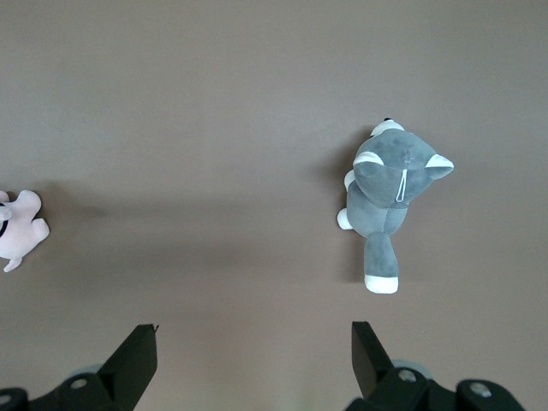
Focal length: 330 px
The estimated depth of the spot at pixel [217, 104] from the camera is 58.6 cm.
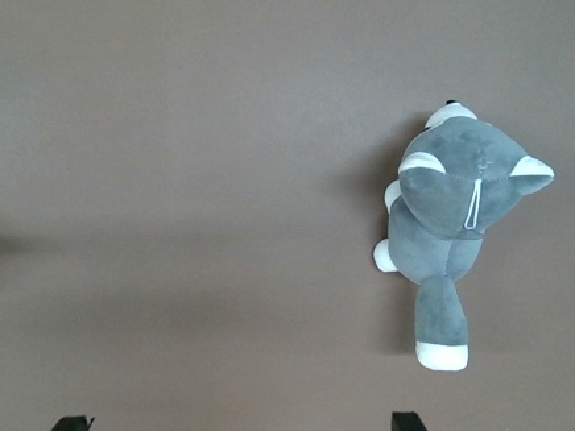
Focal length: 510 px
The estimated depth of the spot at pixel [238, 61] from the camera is 59.1 cm.
